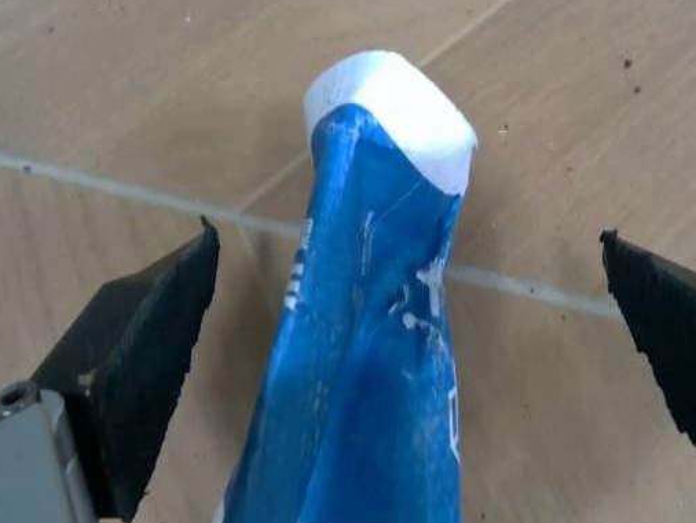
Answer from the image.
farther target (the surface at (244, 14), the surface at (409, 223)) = surface at (244, 14)
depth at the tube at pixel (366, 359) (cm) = 12.4
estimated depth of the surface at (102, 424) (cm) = 7.3
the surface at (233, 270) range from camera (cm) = 17.6
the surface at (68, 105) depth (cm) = 20.4
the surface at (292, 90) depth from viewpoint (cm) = 19.2
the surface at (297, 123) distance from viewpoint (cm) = 18.8
